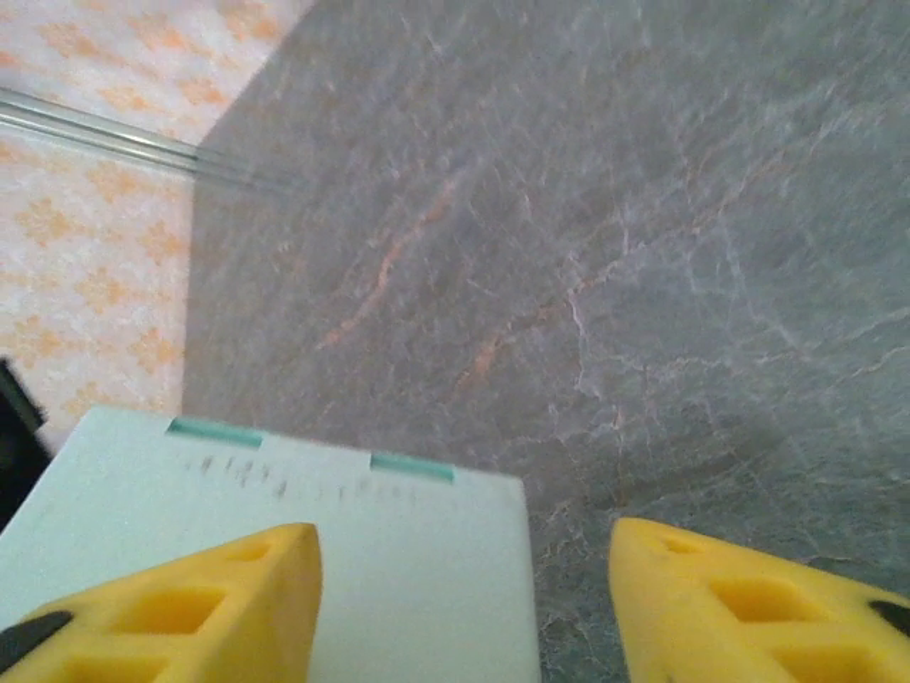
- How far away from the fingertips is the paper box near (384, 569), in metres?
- Distance is 0.020 metres.
